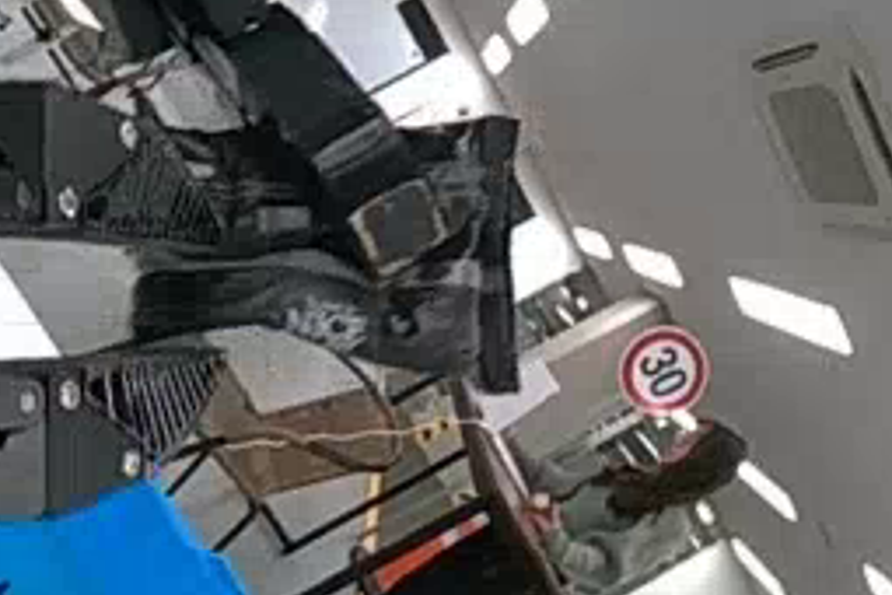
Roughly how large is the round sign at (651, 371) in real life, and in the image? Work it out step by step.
True size ≈ 42.3 cm
Edges: (620, 371), (708, 371)
Size in the image = 708 − 620 = 88 px
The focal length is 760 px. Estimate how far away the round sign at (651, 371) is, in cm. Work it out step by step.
Distance from the camera = focal length × true size ÷ size in the image = 760 × 42.3 ÷ 88 = 365.3 cm
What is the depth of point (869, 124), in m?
2.869
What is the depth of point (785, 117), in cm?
336.6
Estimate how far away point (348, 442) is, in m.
1.846
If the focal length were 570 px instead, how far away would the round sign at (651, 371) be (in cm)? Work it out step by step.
Distance from the camera = focal length × true size ÷ size in the image = 570 × 42.3 ÷ 88 = 274.0 cm
